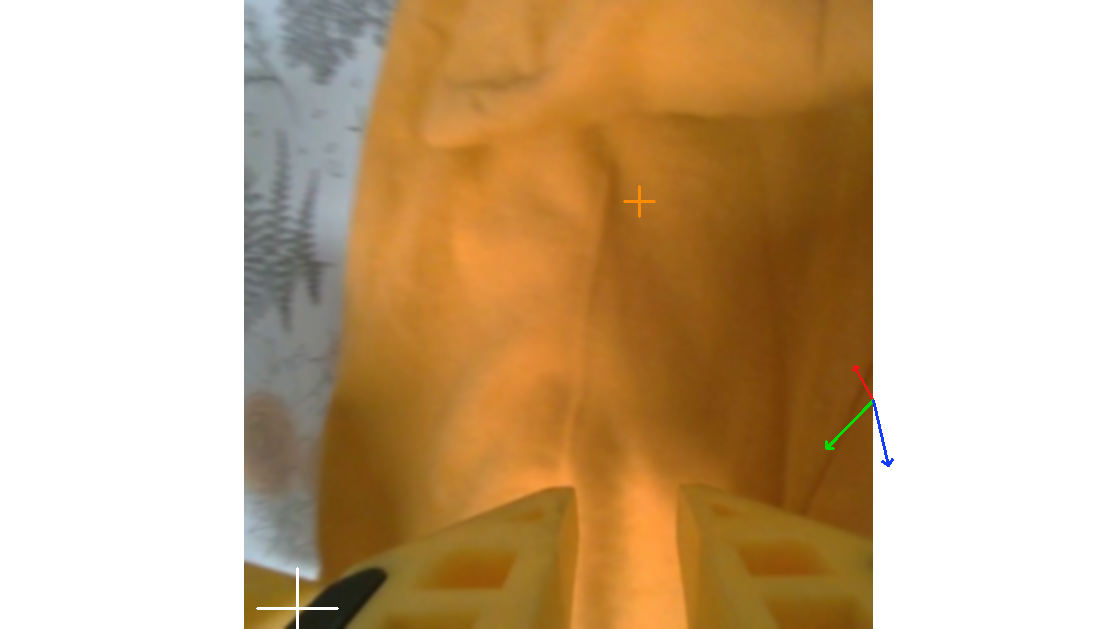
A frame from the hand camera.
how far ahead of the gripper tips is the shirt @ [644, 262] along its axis about 4.7 centimeters
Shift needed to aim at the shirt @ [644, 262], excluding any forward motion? right 0.5 centimeters / up 3.1 centimeters
